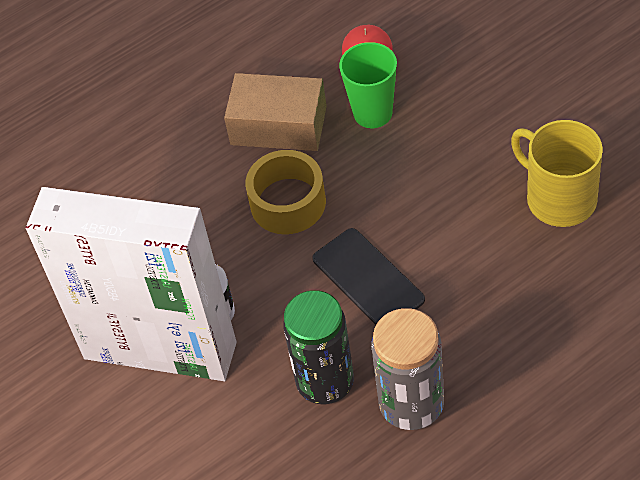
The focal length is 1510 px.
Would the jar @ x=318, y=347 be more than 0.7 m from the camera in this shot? yes
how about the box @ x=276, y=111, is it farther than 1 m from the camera yes
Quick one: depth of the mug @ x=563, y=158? The estimated depth of the mug @ x=563, y=158 from the camera is 1.88 m.
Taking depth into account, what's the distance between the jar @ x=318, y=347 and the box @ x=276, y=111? The Euclidean distance from the jar @ x=318, y=347 to the box @ x=276, y=111 measures 0.40 m.
